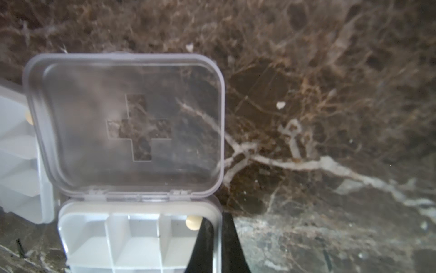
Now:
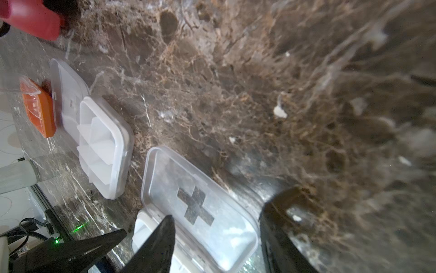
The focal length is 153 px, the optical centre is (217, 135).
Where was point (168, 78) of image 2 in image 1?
[92, 6]
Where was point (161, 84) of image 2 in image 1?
[84, 18]
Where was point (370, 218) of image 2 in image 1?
[344, 61]
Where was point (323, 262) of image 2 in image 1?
[319, 141]
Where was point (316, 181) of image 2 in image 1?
[287, 49]
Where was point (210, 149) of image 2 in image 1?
[168, 75]
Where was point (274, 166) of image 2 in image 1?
[243, 55]
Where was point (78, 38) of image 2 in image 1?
out of view
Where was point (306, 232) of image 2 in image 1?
[294, 115]
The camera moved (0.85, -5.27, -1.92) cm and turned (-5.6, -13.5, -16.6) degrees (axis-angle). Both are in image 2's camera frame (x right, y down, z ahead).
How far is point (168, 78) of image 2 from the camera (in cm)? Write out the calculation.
Match in image 1: (92, 6)
Lens distortion: small, but non-square pixels can throw off triangulation
Depth by eye ≈ 10.8 cm
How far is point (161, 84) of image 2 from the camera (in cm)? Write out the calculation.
Match in image 1: (84, 18)
Lens distortion: small, but non-square pixels can throw off triangulation
Depth by eye ≈ 11.3 cm
